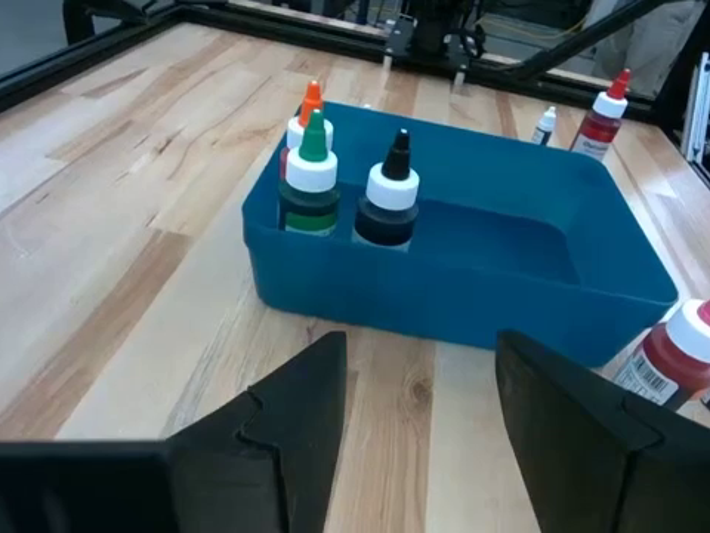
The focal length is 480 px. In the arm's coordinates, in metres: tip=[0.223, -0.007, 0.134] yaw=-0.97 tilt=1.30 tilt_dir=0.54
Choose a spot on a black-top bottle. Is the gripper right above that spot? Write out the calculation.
Black-top bottle: at (386, 213)
Where the gripper would land: below the picture
Error right in the picture ≈ 0.001 m
Error up in the picture ≈ 0.146 m
Picture right, in the arm's axes = (cos(yaw), sin(yaw)) = (cos(-0.97), sin(-0.97)) = (0.565, -0.825)
Picture up, in the arm's axes = (-sin(yaw), cos(yaw)) = (0.825, 0.565)
Move = error right × picture right + error up × picture up = 0.001 × (0.565, -0.825) + 0.146 × (0.825, 0.565) = (0.121, 0.082) m
New position = tip + move = (0.223, -0.007) + (0.121, 0.082) = (0.344, 0.075) m
Length of the move = √(0.121² + 0.082²) = 0.146 m
Lined up (within 0.02 m)? 0.146 ≥ 0.02, so no
